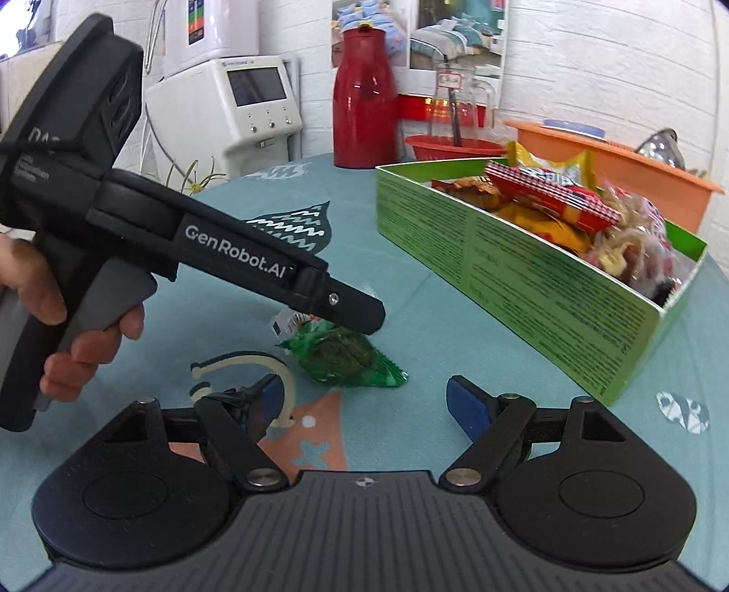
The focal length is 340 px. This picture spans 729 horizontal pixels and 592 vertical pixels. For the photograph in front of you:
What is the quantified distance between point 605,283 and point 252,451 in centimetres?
16.3

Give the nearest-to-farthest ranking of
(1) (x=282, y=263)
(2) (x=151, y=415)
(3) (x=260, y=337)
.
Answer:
(2) (x=151, y=415)
(1) (x=282, y=263)
(3) (x=260, y=337)

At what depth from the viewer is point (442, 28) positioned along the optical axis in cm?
48.9

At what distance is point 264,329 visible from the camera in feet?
0.721

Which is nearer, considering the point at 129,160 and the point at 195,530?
the point at 195,530

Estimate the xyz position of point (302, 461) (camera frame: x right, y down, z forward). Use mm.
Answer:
(-29, 75, 139)

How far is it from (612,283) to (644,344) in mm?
35

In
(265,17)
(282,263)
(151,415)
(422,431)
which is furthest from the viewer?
(265,17)

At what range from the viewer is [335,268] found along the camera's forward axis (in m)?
0.285

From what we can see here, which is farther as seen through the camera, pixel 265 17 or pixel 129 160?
pixel 129 160

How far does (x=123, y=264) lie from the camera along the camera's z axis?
0.108m

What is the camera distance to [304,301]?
11.5 centimetres

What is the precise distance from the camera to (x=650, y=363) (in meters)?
0.172

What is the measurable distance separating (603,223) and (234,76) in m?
0.755

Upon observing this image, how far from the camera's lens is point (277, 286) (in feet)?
0.351

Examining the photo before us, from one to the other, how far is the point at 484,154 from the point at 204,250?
49.0cm

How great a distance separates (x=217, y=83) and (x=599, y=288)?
2.504ft

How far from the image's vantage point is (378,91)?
1.800ft

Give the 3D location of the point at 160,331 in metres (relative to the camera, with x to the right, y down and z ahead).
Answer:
(-0.152, 0.026, 0.217)

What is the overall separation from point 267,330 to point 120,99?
6.54 inches

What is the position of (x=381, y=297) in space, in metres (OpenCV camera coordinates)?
(0.010, 0.001, 0.248)

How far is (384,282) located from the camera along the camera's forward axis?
265mm

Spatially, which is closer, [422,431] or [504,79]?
[422,431]
